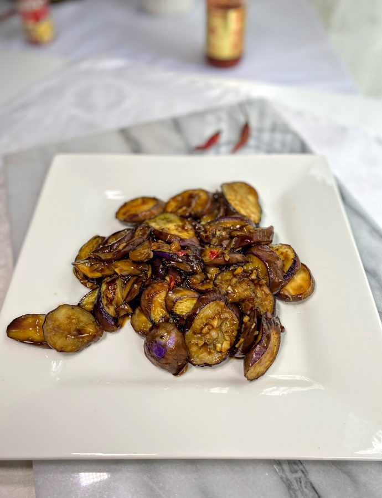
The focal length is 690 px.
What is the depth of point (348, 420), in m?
0.46
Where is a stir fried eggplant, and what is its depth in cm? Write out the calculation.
Position in the image: (181, 283)
Endpoints: (9, 325), (305, 265)
Apparent size = sqrt((305 - 9)**2 + (325 - 265)**2) = 302 px
Actual size ~ 22.5 cm
Depth = focal length * actual size / apparent size = 690 * 22.5 / 302 = 51.4 cm
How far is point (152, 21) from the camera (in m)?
1.00
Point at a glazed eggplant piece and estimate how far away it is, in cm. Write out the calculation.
Position in the image: (211, 330)
Endpoints: (204, 366), (217, 292)
Apparent size = sqrt((217 - 204)**2 + (366 - 292)**2) = 75 px
Actual size ~ 5.2 cm
Depth = focal length * actual size / apparent size = 690 * 5.2 / 75 = 47.8 cm
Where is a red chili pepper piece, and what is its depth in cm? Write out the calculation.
Position in the image: (242, 138)
Endpoints: (234, 153), (248, 124)
Apparent size = sqrt((248 - 234)**2 + (153 - 124)**2) = 32 px
Actual size ~ 3.5 cm
Depth = focal length * actual size / apparent size = 690 * 3.5 / 32 = 75.5 cm
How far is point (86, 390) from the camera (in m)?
0.48
